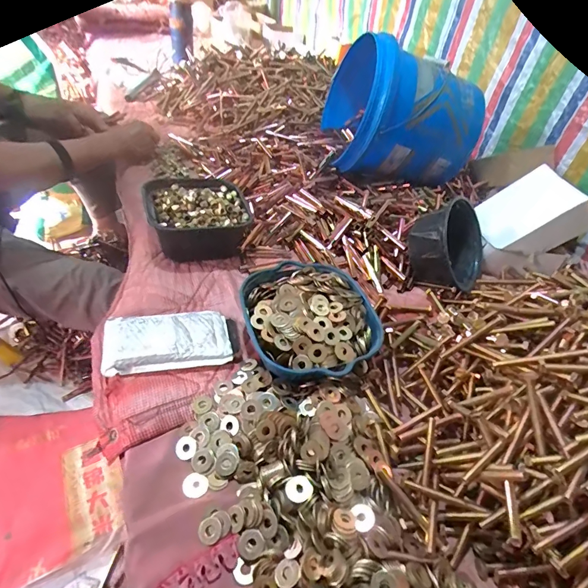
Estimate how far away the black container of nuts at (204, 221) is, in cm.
69.5
